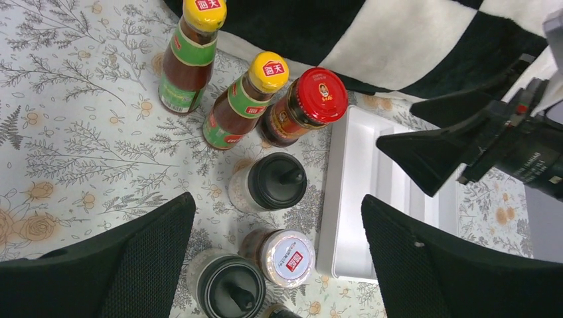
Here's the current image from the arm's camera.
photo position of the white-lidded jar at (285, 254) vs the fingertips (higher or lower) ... lower
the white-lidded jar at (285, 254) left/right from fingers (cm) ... right 0.5
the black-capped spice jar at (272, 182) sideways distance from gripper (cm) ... left 0.9
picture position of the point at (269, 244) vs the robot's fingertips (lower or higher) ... lower
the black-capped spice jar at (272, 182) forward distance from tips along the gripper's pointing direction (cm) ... 9.5
